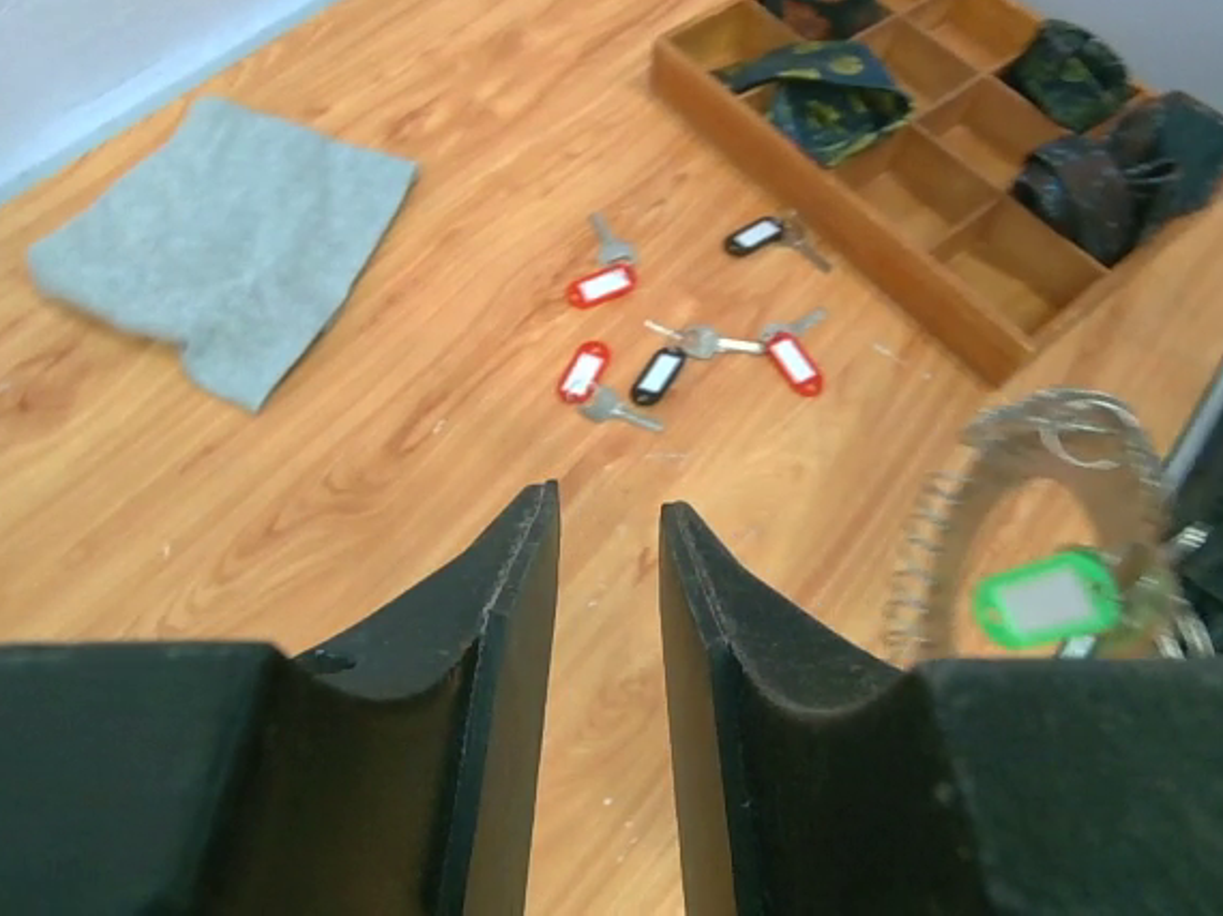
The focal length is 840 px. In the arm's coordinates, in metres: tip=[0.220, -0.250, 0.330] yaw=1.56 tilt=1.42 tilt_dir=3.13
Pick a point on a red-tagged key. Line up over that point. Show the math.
Red-tagged key: pixel (578, 385)
Spot straight below the gripper: (593, 771)
Gap right in the image ≈ -0.016 m
Gap up in the image ≈ 0.222 m
Image right, in the arm's axes = (cos(yaw), sin(yaw)) = (cos(1.56), sin(1.56)) = (0.011, 1.000)
Image up, in the arm's axes = (-sin(yaw), cos(yaw)) = (-1.000, 0.011)
Move = gap right × image right + gap up × image up = -0.016 × (0.011, 1.000) + 0.222 × (-1.000, 0.011) = (-0.222, -0.014) m
Target = tip + move = (0.220, -0.250) + (-0.222, -0.014) = (-0.002, -0.264) m
Length of the move = √((-0.222)² + (-0.014)²) = 0.222 m
Lined up before the move (within 0.02 m)? 0.222 ≥ 0.02, so no
